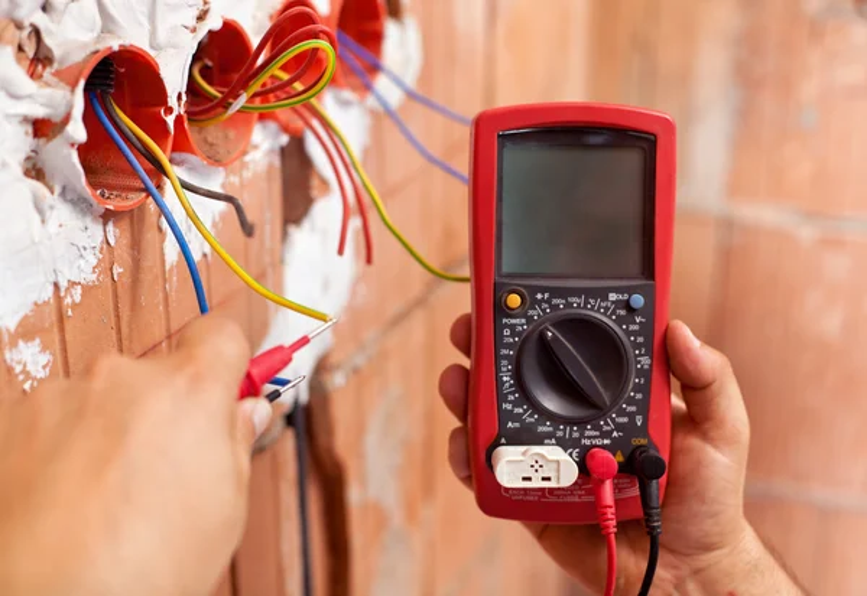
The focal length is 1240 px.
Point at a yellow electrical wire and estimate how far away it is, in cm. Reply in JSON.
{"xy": [207, 231], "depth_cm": 50.6}
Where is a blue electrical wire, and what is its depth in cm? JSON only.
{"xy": [164, 211], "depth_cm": 50.0}
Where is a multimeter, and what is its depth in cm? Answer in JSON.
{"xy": [567, 302], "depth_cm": 59.8}
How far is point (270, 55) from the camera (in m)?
0.535
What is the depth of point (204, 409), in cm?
43.7
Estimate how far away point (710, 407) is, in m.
0.645
